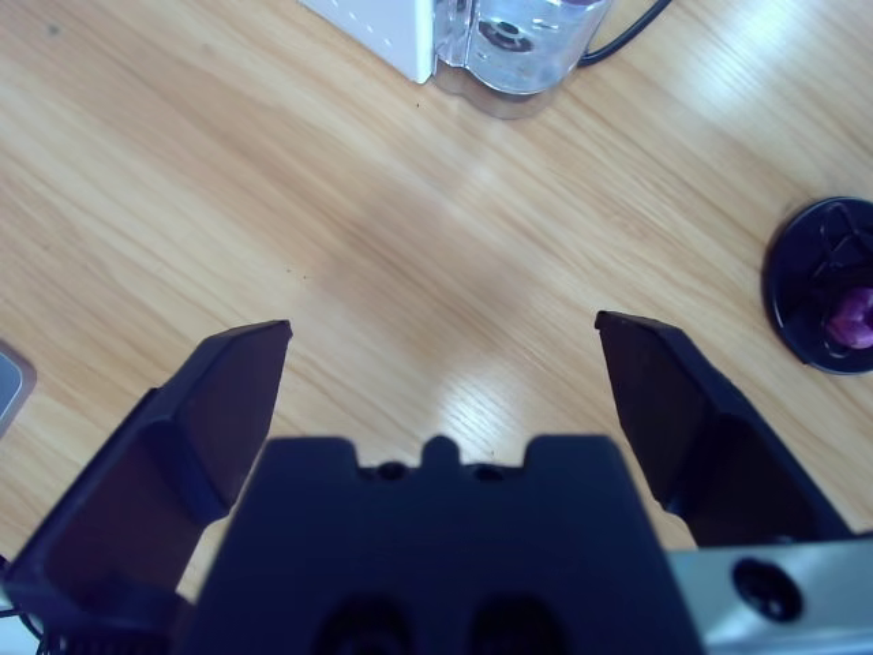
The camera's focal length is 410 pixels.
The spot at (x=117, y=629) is 7.4 in above the work surface.
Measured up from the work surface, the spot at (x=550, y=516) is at 7.6 in.
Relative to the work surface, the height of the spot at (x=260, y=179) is 0.0 in.
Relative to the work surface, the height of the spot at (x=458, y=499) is 7.5 in.
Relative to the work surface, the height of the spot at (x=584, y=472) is 7.4 in.
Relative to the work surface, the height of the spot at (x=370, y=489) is 7.5 in.
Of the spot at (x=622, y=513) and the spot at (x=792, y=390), the spot at (x=622, y=513) is higher.
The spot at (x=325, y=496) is 7.5 in above the work surface.
